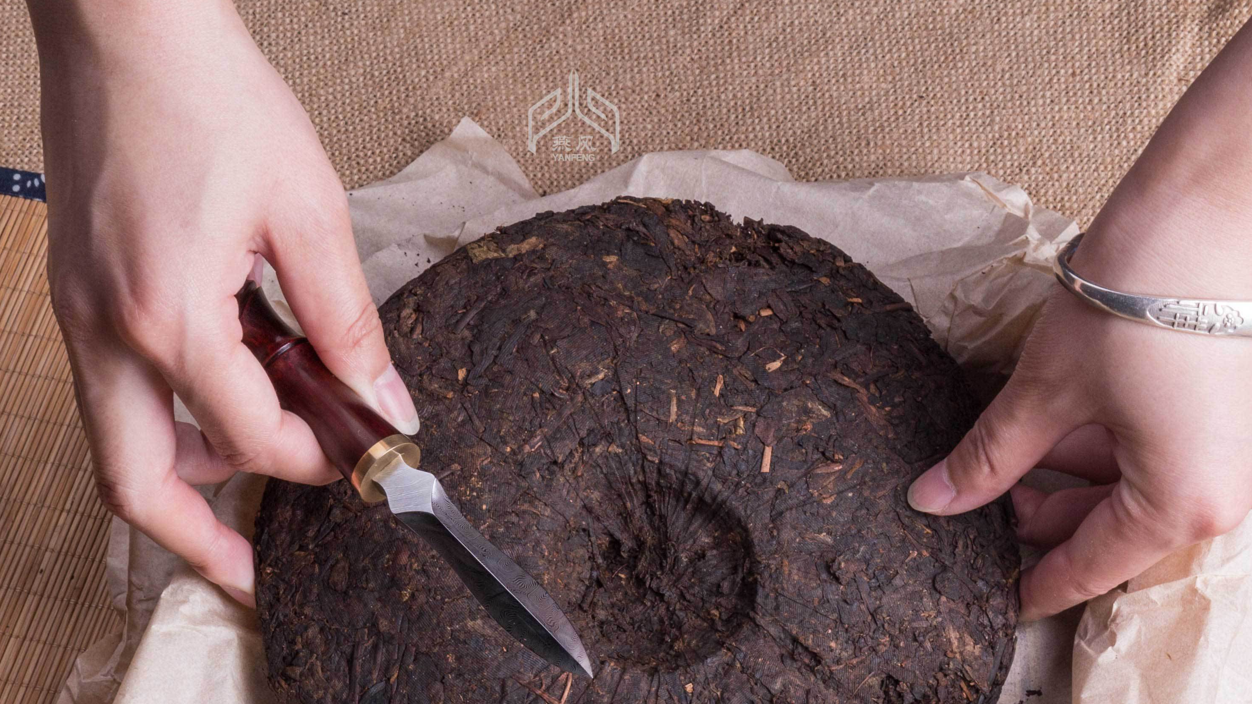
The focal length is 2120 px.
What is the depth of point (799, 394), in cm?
58.0
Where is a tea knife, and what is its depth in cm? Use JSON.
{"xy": [405, 487], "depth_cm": 50.9}
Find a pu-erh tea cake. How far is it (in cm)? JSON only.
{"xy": [664, 568], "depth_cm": 58.4}
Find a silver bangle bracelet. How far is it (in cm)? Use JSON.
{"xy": [1204, 309], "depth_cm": 49.2}
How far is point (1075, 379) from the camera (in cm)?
51.6
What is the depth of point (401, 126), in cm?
76.7
